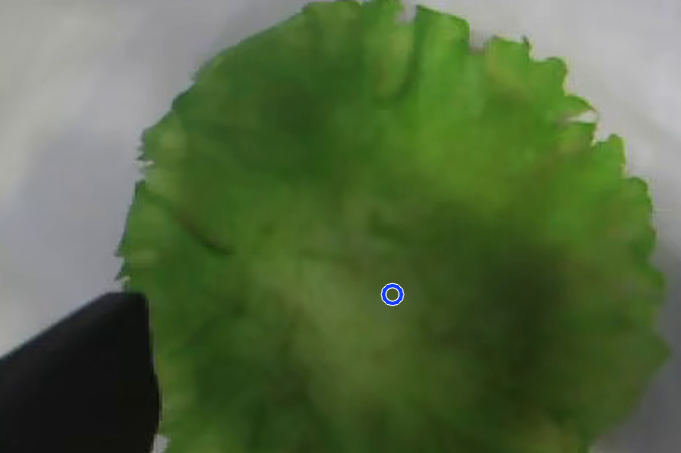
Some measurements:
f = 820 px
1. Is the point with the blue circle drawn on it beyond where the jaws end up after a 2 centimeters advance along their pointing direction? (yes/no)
Yes.
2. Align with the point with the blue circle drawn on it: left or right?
Left.
